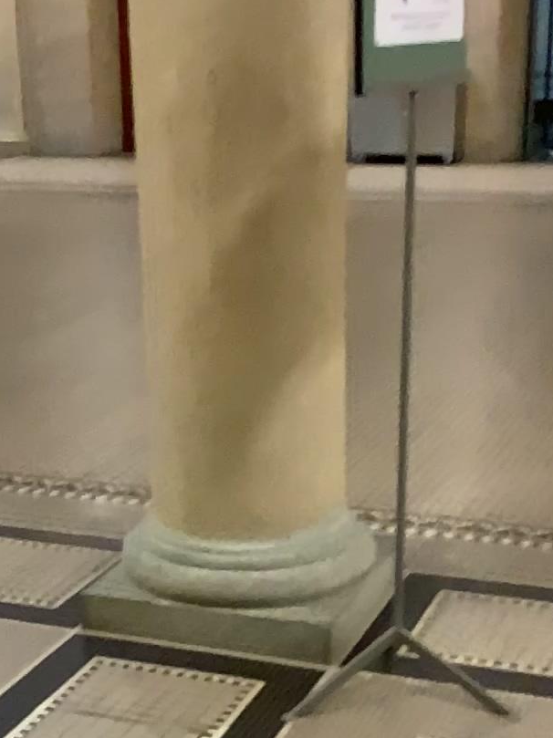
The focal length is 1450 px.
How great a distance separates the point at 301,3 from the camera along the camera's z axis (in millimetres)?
3474

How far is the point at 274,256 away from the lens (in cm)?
360

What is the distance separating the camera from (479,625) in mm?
3858

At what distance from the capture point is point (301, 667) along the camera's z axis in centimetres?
364

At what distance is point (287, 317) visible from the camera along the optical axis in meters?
3.63

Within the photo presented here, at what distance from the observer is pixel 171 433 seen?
379 cm

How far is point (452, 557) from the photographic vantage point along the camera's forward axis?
14.3 feet

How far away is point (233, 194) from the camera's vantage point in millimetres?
3586

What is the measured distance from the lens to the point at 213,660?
3.71 m
